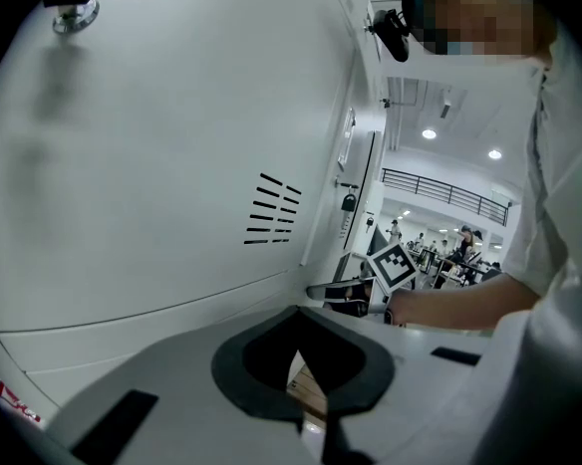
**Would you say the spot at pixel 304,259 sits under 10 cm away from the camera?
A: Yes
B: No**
B

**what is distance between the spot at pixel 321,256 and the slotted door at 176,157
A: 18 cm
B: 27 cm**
B

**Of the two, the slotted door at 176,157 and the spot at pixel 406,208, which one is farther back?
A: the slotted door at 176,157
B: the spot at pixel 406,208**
B

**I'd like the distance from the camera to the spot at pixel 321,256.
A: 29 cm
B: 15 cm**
A

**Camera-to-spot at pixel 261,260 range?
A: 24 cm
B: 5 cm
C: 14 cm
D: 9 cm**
C

